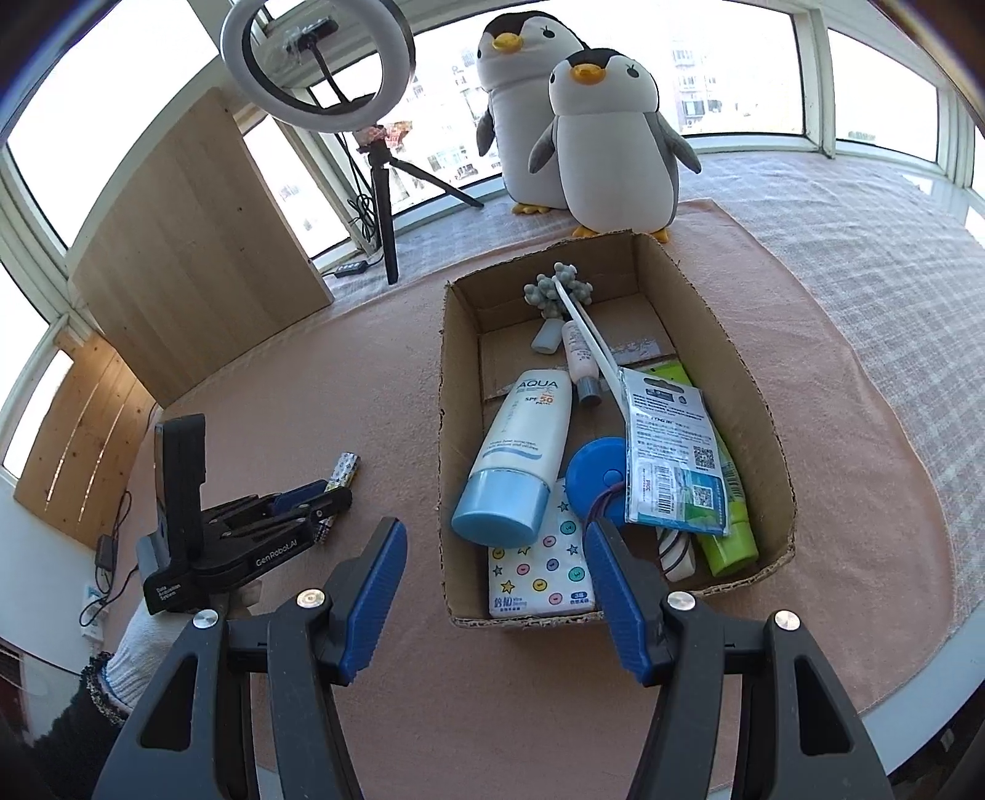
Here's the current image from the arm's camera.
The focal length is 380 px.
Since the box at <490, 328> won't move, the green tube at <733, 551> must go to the left in the image to meet it.
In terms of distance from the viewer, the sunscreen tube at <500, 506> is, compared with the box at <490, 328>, closer.
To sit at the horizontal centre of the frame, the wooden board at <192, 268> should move right.
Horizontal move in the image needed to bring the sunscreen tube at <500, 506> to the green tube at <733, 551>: right.
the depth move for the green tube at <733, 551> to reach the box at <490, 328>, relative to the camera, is farther
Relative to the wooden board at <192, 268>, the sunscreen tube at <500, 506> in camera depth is closer.
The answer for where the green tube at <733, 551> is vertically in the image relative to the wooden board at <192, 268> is down.
